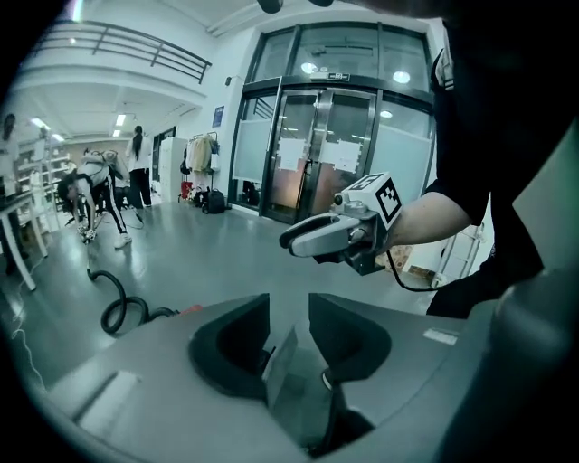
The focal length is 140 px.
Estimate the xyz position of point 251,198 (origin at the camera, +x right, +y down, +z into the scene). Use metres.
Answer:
(-0.816, -0.648, 2.820)

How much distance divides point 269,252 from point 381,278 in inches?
53.85

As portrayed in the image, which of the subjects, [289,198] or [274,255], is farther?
[289,198]

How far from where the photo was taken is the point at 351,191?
0.21 metres

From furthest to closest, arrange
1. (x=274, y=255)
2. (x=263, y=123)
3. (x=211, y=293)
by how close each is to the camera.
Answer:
1. (x=263, y=123)
2. (x=274, y=255)
3. (x=211, y=293)

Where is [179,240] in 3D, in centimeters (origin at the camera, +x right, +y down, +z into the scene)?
(-128.9, 14.5, 135.0)

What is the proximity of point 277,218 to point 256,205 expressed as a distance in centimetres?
59.0

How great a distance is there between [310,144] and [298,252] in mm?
2281

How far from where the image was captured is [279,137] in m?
2.13

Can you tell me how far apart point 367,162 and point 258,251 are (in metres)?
1.93

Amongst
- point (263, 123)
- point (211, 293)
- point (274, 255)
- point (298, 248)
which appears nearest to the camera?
point (298, 248)

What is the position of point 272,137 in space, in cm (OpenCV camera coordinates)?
(-29.0, -160.4, 213.7)

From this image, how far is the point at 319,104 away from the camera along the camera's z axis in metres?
1.70

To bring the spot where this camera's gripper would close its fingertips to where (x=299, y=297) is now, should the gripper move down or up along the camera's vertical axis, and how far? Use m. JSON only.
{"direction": "down", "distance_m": 0.489}

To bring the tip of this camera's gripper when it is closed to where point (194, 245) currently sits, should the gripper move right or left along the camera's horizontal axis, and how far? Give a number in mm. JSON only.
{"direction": "left", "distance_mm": 1071}

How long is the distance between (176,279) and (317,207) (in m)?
2.06

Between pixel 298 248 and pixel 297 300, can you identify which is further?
pixel 297 300

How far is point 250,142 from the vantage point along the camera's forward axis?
2.40 metres

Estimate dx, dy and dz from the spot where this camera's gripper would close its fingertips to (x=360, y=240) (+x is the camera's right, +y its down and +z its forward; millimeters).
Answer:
(98, -35, 79)

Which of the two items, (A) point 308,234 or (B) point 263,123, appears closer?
(A) point 308,234

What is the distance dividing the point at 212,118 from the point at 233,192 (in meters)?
1.74

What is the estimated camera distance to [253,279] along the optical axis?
3.611 ft

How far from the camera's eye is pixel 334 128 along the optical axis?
175.5cm

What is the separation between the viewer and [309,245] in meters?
0.17

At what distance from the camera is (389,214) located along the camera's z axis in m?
0.18

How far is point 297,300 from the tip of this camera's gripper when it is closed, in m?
1.00

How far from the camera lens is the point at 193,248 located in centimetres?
130.2
